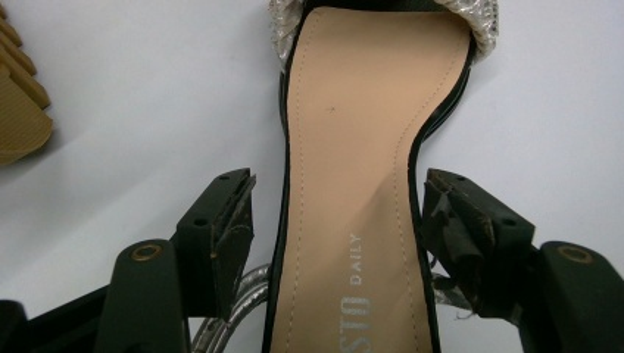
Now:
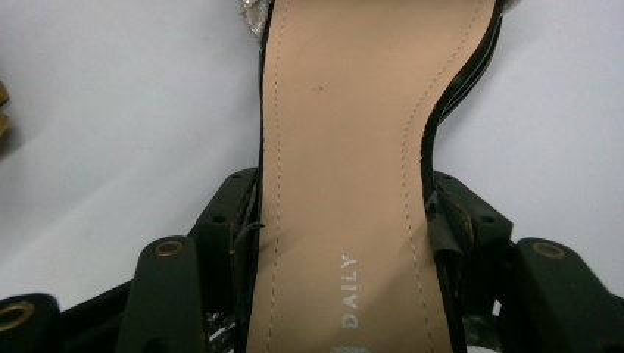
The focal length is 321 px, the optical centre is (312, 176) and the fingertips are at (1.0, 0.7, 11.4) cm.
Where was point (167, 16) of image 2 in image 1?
[197, 36]
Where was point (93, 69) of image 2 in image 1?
[129, 80]
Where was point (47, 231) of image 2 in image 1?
[86, 223]
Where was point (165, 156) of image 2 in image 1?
[195, 160]
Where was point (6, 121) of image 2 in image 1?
[51, 123]
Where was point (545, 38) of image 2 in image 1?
[503, 77]
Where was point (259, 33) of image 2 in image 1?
[285, 58]
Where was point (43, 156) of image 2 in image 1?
[82, 156]
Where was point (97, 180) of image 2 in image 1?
[133, 178]
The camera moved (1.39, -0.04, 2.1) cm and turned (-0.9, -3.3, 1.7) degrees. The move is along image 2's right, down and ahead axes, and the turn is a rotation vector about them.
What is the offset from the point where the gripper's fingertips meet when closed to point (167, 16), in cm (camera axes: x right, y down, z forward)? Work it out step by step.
Match in image 1: (197, 36)
Lens distortion: small
Corrected for the turn = (197, 36) rotated by (0.9, 3.3, -1.7) degrees = (213, 36)
Shift in x = 213 − 167 = 46 px
Pixels from centre = 213 − 312 = -99 px
Depth = (focal length × move right − pixels from centre × move ahead) / shift = (321 × 1.39 − (-99) × 2.1) / 46 = (446.19 − (-207.9)) / 46 = 654.09 / 46 = 14.2 cm
Right of the camera = (x − centre x) × depth / focal length = (167 − 312) × 14.2 / 321 = -6.4 cm
Down from the camera = (y − centre y) × depth / focal length = (16 − 176) × 14.2 / 321 = -7.1 cm
From the fingertips = (right, down, depth) − fingertips = (-6.4, -7.1, 14.2) − (1.0, 0.7, 11.4) = (-7.4, -7.8, 2.8) cm
Would the fingertips close on that exact spot? no
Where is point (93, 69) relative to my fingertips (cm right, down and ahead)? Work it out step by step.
Match in image 1: (129, 80)
Lens distortion: small
Corrected for the turn = (129, 80) rotated by (0.9, 3.3, -1.7) degrees = (149, 83)
Shift in x = 149 − 93 = 56 px
Pixels from centre = 149 − 312 = -163 px
Depth = (focal length × move right − pixels from centre × move ahead) / shift = (321 × 1.39 − (-163) × 2.1) / 56 = (446.19 − (-342.3)) / 56 = 788.49 / 56 = 14.1 cm
Right of the camera = (x − centre x) × depth / focal length = (93 − 312) × 14.1 / 321 = -9.6 cm
Down from the camera = (y − centre y) × depth / focal length = (69 − 176) × 14.1 / 321 = -4.7 cm
From the fingertips = (right, down, depth) − fingertips = (-9.6, -4.7, 14.1) − (1.0, 0.7, 11.4) = (-10.6, -5.4, 2.7) cm
Would the fingertips close on that exact spot? no
